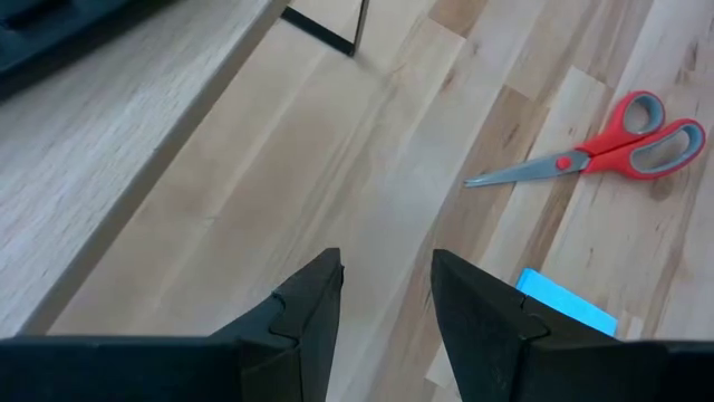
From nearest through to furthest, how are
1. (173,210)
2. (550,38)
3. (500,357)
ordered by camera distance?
(500,357)
(173,210)
(550,38)

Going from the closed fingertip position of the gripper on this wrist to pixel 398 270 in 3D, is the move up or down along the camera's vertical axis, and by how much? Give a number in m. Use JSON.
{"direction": "down", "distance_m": 0.028}

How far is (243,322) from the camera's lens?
0.063m

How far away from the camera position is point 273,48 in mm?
282

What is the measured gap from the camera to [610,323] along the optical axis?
0.261 m

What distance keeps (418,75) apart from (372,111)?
5.1 cm

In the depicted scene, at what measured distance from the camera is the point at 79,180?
0.347 ft

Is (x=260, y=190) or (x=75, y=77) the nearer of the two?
(x=75, y=77)

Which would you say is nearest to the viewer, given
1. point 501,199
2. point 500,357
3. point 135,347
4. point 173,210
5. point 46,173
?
point 135,347

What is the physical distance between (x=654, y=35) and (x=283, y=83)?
1.102 feet

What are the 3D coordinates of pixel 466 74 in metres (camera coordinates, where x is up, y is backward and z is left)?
(0.107, -0.297, -0.088)

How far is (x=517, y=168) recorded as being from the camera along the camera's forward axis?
283 mm

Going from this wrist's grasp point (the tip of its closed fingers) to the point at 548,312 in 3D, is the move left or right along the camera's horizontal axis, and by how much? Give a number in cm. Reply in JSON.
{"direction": "right", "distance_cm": 2.5}

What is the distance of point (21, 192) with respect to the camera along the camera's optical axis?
4.07 inches

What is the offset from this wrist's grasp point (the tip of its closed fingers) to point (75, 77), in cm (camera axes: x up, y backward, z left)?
(5.8, -0.1, 9.8)

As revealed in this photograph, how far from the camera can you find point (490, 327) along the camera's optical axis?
0.228 ft

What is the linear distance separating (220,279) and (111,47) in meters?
0.167

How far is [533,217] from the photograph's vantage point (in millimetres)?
279

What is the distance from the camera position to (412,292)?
0.845 ft

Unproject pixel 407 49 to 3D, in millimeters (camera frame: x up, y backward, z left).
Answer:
(127, -295, -39)

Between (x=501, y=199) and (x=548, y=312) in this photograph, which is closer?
(x=548, y=312)

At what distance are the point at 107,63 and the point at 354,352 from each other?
0.691ft

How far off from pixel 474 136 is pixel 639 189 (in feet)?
0.475

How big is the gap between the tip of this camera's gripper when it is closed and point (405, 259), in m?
0.155

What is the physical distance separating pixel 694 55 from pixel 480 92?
0.213m

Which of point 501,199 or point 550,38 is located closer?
point 501,199

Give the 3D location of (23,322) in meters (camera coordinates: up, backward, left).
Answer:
(-0.032, -0.098, 0.092)
